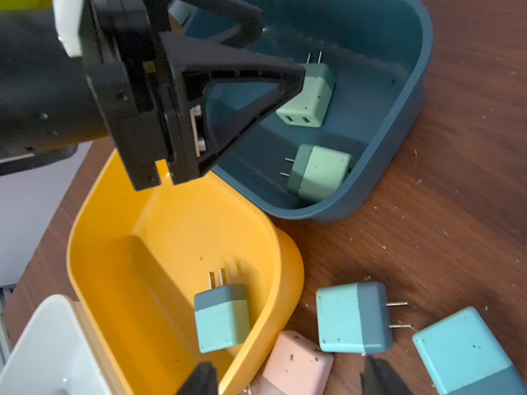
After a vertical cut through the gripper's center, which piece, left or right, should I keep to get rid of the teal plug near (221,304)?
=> Right
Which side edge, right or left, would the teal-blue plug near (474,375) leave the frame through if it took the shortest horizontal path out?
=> Right
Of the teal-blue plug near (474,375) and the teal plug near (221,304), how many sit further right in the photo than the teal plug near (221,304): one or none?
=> One
